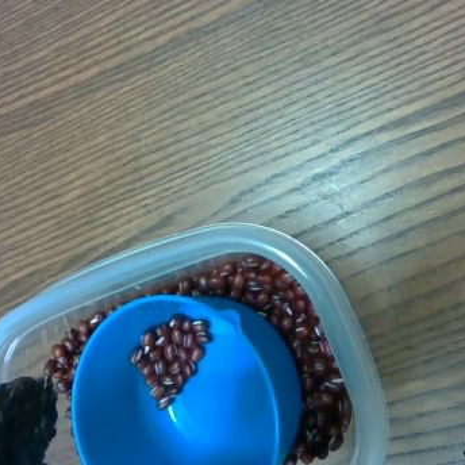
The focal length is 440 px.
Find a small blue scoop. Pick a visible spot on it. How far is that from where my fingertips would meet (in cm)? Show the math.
Where the fingertips would meet: pixel (269, 402), depth ≈ 9.5 cm
Small blue scoop: pixel (227, 426), depth ≈ 19.6 cm
Forward = object depth - fingertip depth = 19.6 - 9.5 = 10.1 cm
Right of the fingertips ≈ -1.9 cm
Down from the fingertips ≈ 4.8 cm
Distance = sqrt(forward^2 + right^2 + down^2) = sqrt(10.1^2 + (-1.9)^2 + 4.8^2) = 11.3 cm
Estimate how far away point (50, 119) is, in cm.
25.2
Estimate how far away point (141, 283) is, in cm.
16.7
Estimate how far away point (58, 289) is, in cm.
16.6
